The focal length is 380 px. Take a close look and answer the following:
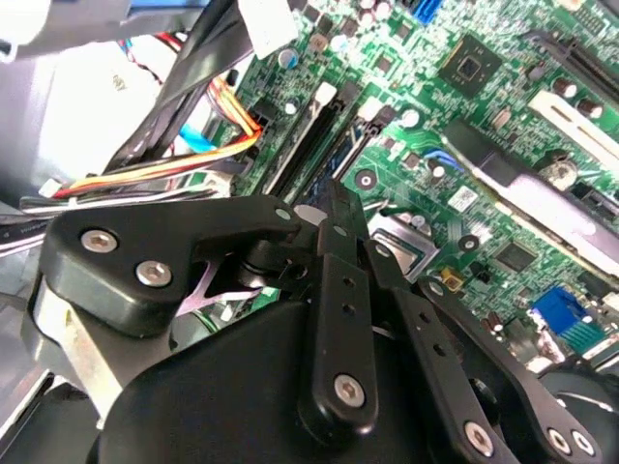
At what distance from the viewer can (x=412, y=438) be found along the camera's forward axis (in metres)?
0.071

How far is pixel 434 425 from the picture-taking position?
0.230 ft

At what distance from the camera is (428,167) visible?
0.200 m

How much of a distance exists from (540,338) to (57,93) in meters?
0.322

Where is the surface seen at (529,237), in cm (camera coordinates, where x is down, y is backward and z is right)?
(0.5, -22.0, 12.8)

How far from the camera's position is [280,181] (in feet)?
0.645

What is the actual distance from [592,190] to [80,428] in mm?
336

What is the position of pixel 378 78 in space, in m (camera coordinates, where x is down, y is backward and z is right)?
(-0.070, -0.179, 0.033)

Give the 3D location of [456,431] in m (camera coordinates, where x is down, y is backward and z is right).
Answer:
(0.035, -0.066, 0.026)

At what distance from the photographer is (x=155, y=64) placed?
137 mm

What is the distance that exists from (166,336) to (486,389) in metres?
0.081

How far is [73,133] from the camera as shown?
21.5 centimetres

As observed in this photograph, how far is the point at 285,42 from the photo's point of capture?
4.12 inches

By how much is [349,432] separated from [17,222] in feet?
0.537

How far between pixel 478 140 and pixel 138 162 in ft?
0.428

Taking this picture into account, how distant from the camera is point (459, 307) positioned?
12.0 centimetres

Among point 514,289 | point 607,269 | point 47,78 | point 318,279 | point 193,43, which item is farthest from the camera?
point 514,289

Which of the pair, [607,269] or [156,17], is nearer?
[156,17]

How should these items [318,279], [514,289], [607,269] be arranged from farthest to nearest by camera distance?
[514,289]
[607,269]
[318,279]

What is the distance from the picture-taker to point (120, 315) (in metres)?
0.070

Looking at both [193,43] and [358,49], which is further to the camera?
[358,49]
